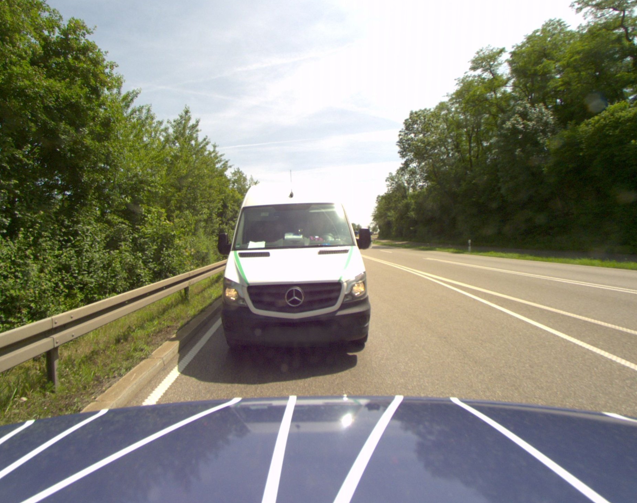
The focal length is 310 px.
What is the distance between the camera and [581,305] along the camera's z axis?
7.33 meters

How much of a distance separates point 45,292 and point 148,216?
15.8ft

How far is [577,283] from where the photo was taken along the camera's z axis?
10158mm

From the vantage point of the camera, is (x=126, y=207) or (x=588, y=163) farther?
(x=588, y=163)

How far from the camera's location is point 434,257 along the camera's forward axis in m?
21.8

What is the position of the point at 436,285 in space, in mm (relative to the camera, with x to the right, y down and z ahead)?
(3632, 1052, 10248)

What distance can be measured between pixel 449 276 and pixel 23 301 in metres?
12.3

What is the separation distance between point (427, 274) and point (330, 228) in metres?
8.33

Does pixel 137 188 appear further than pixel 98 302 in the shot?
Yes

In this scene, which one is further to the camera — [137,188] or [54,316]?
[137,188]

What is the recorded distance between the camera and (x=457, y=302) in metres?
7.97

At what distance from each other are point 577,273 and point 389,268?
269 inches

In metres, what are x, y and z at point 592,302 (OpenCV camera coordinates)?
(6.12, 1.13, 7.70)

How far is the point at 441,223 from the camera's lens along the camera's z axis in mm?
50928

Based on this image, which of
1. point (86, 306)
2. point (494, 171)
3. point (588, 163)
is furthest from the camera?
point (494, 171)

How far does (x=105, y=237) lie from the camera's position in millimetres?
8232

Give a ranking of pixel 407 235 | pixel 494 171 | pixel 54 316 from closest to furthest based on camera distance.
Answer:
pixel 54 316
pixel 494 171
pixel 407 235

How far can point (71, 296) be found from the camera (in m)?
6.24

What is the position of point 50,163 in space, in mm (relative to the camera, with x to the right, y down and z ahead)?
(-5382, -1771, 5788)

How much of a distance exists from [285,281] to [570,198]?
32.4 meters

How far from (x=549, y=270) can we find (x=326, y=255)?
12.9 m

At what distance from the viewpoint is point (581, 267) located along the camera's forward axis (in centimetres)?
1428

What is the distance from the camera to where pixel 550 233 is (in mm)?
30769
